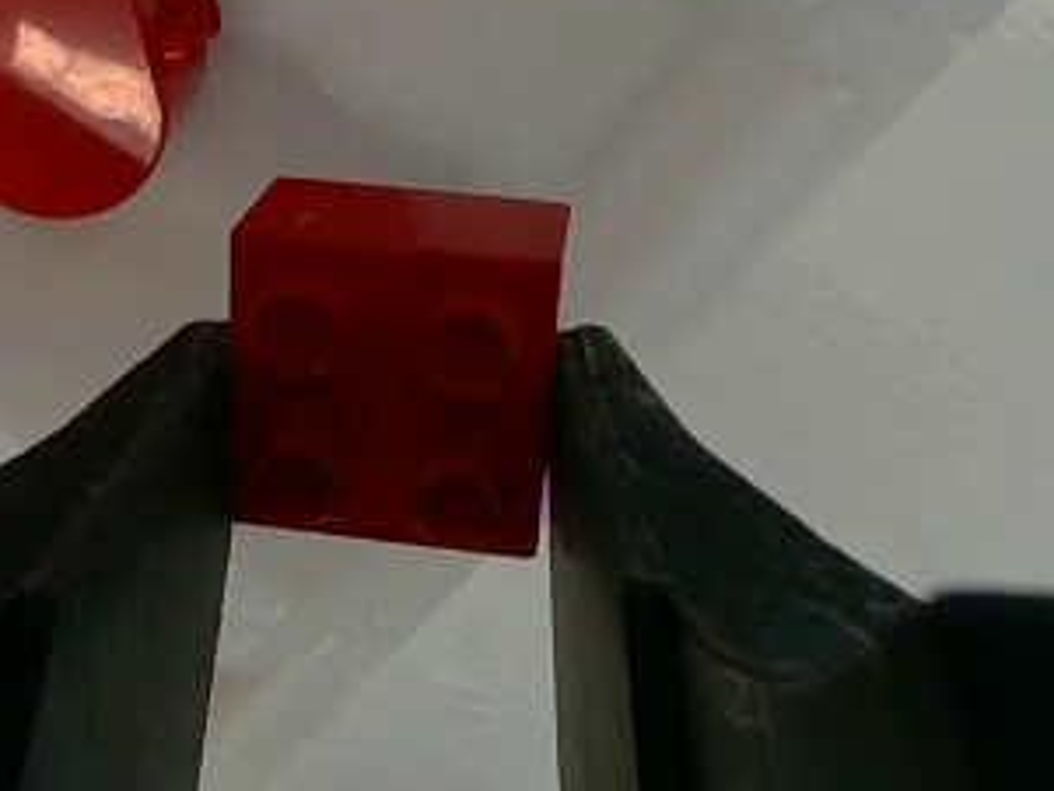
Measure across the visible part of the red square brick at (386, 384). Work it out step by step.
Real size ≈ 3.6 cm
Opposite edges: (372, 538), (405, 189)
Apparent size = sqrt((405 - 372)^2 + (538 - 189)^2) = 351 px
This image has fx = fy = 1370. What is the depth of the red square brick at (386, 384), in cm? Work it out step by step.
Depth = focal length * real size / apparent size = 1370 * 3.6 / 351 = 14.1 cm
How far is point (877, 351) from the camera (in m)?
0.26
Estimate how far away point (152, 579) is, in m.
0.10
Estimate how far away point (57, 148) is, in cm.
21.2
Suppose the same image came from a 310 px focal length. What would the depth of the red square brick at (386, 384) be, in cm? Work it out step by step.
Depth = focal length * real size / apparent size = 310 * 3.6 / 351 = 3.2 cm
